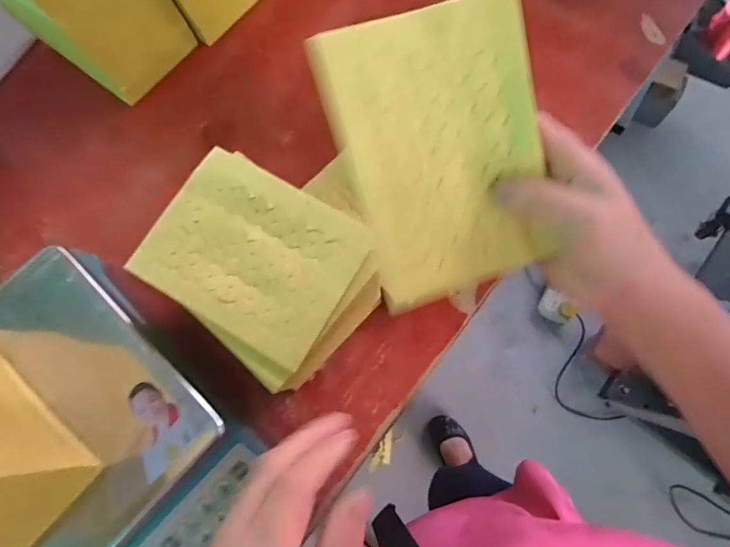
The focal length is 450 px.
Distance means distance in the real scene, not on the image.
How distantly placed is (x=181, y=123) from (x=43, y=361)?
300 mm

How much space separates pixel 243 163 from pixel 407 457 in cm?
106.6

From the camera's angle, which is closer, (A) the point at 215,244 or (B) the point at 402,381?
(A) the point at 215,244

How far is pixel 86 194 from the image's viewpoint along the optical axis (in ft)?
1.735

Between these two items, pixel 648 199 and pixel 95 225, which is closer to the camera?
pixel 95 225

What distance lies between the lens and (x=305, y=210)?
0.363 m

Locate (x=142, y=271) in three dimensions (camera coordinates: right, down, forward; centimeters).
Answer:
(-17.3, -0.1, 36.1)

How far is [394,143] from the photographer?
0.266 m

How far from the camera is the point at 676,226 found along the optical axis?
4.245 ft

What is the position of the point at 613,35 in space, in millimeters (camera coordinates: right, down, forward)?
(295, -281, 518)

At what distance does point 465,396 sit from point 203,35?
1106 millimetres

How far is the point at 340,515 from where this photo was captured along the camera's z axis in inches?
8.87

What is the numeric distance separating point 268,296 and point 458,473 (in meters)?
0.558

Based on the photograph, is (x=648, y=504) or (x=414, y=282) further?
(x=648, y=504)

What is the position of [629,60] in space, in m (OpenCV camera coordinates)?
(0.308, -0.246, 0.506)

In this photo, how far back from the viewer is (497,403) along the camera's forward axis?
128.7 cm

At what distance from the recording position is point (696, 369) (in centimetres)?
27.4

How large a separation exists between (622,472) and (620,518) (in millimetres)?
114

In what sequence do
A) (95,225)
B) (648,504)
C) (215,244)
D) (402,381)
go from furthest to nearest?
(648,504), (95,225), (402,381), (215,244)

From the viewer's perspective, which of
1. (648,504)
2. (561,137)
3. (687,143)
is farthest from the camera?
(687,143)

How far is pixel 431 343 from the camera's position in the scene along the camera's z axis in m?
0.450

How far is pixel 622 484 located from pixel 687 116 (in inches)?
41.52

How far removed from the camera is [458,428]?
122.1 cm
